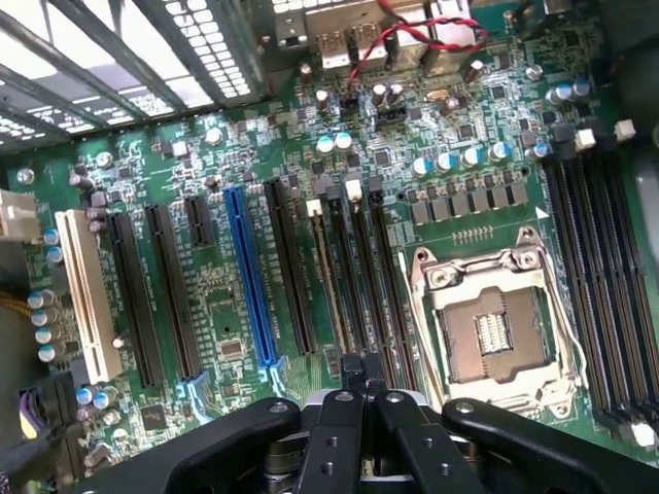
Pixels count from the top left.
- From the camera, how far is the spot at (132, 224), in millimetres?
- 209 mm
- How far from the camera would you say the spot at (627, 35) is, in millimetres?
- 195 mm
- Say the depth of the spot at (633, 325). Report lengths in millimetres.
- 210 mm
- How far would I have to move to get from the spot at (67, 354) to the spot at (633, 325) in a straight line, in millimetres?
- 296 mm
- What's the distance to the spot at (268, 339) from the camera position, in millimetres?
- 200 mm
